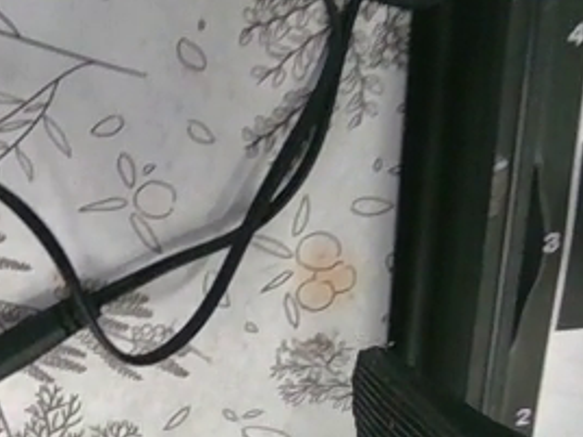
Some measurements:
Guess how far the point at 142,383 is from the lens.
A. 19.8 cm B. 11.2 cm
A. 19.8 cm
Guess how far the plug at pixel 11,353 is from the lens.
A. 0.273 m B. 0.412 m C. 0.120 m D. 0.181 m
D. 0.181 m
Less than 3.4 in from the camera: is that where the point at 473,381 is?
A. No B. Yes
A. No
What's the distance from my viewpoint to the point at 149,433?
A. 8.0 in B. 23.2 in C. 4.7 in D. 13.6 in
A. 8.0 in
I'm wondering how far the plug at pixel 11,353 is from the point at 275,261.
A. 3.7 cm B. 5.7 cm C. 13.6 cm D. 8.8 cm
B. 5.7 cm
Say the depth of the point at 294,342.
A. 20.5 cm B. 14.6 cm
A. 20.5 cm
